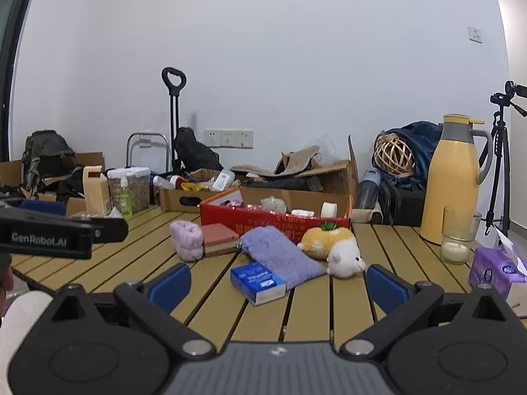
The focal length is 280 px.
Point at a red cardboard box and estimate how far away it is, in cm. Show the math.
Pixel: (240, 220)
Opposite edges: (200, 210), (349, 220)
Size in the image = sqrt((349 - 200)^2 + (220 - 210)^2) = 149 px
Physical size ≈ 32.0 cm
Distance = focal length * physical size / size in the image = 280 * 32.0 / 149 = 60.1 cm
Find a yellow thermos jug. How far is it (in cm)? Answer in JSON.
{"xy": [455, 178], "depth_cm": 53.1}
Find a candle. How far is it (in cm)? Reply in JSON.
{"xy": [455, 252], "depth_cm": 47.0}
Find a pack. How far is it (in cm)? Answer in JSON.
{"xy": [47, 156], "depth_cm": 120.1}
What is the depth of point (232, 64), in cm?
124.4
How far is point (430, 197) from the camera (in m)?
0.597
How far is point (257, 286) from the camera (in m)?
0.366
